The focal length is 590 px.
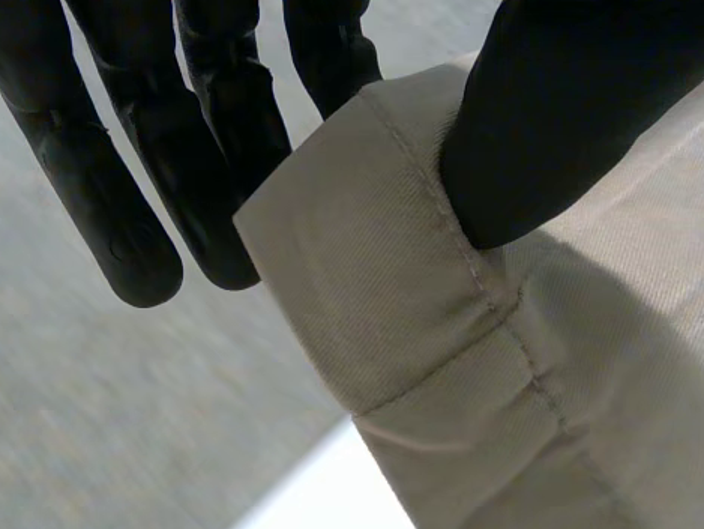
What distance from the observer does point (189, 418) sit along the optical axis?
0.62 meters

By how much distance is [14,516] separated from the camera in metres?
0.54

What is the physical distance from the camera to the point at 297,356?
66.9 cm

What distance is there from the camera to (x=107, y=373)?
57.9cm

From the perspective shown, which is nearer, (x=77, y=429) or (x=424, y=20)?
(x=77, y=429)

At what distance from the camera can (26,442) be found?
54.6 centimetres

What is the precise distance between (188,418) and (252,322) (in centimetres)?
12.5

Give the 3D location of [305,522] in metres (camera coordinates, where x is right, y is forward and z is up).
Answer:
(-0.046, 0.572, -0.257)

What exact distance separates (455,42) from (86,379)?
0.59 meters

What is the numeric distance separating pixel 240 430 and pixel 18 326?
0.836ft

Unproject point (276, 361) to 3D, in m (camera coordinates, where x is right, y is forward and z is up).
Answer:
(-0.085, 0.657, -0.110)

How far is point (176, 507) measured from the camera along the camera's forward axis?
610 mm

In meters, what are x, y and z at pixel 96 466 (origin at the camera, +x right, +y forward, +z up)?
(-0.262, 0.575, -0.208)

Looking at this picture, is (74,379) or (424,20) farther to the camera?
(424,20)

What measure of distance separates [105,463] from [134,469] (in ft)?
0.10

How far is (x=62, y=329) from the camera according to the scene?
561 millimetres

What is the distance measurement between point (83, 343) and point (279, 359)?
8.30 inches

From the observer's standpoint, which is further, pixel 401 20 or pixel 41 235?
pixel 401 20

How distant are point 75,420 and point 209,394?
0.453 feet

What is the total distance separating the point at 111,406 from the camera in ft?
1.91

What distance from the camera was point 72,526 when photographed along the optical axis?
0.56 meters
